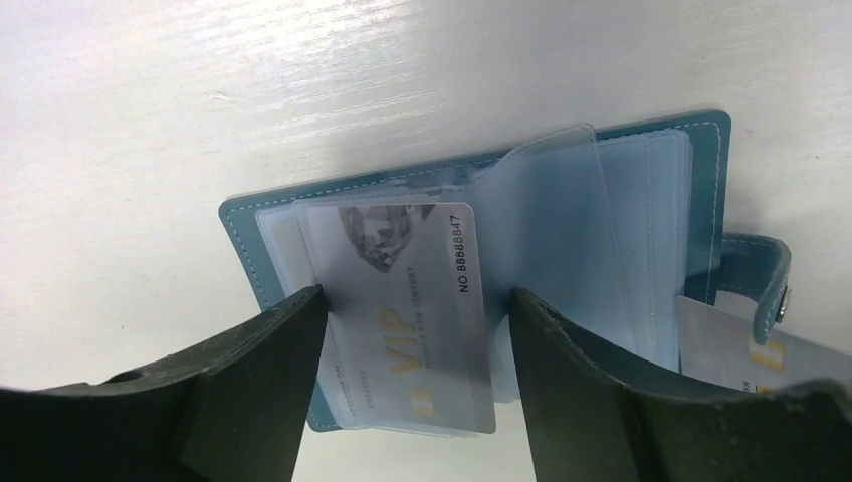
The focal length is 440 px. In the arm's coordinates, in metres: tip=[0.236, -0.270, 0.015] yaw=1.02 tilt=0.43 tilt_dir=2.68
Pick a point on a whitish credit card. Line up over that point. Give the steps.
Whitish credit card: pixel (395, 258)
Spot straight below the gripper: (418, 294)
Offset right in the picture ≈ -0.005 m
Offset up in the picture ≈ 0.020 m
Picture right, in the arm's axes = (cos(yaw), sin(yaw)) = (cos(1.02), sin(1.02)) = (0.523, 0.852)
Picture up, in the arm's axes = (-sin(yaw), cos(yaw)) = (-0.852, 0.523)
Move = offset right · picture right + offset up · picture up = -0.005 · (0.523, 0.852) + 0.020 · (-0.852, 0.523) = (-0.020, 0.006) m
Goal = tip + move = (0.236, -0.270) + (-0.020, 0.006) = (0.216, -0.264) m
Length of the move = √((-0.020)² + 0.006²) = 0.021 m
Lined up before the move (within 0.02 m)? 0.021 ≥ 0.02, so no
